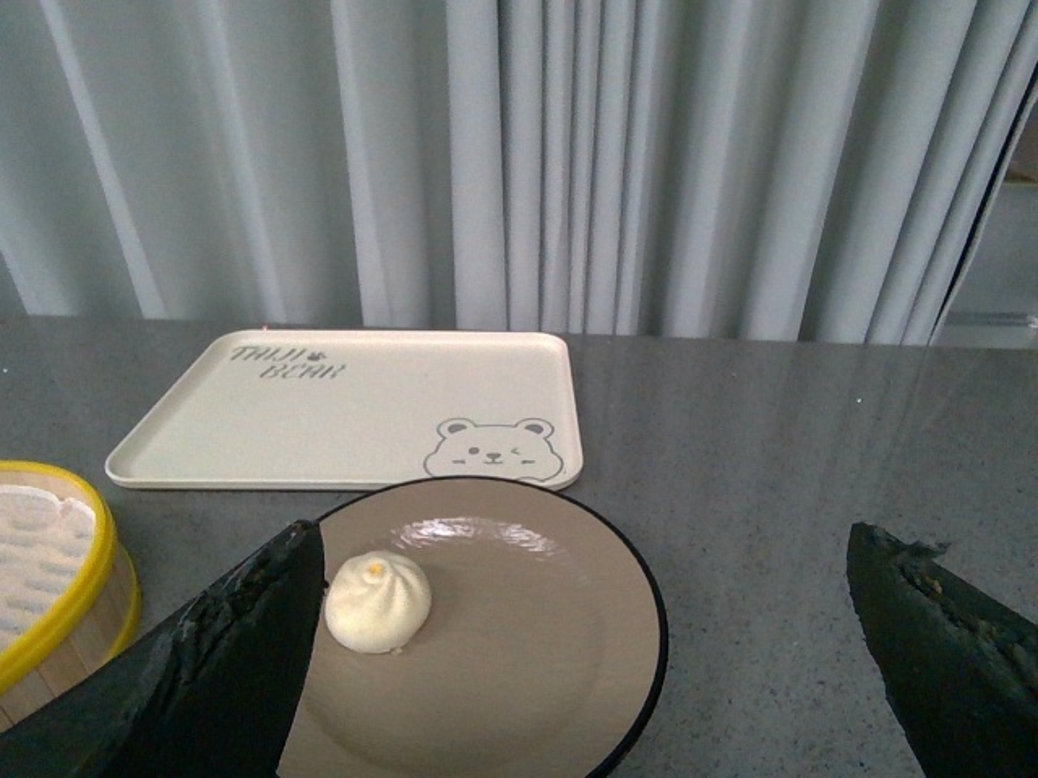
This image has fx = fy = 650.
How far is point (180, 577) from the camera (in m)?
0.412
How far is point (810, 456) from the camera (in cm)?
54.0
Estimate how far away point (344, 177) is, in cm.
68.4
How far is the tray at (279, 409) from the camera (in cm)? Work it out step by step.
Real size ≈ 37.8 cm
Edges: (153, 410), (574, 410)
Apparent size = 574 − 153 = 421 px
Distance = focal length × real size ÷ apparent size = 650 × 37.8 ÷ 421 = 58.4 cm
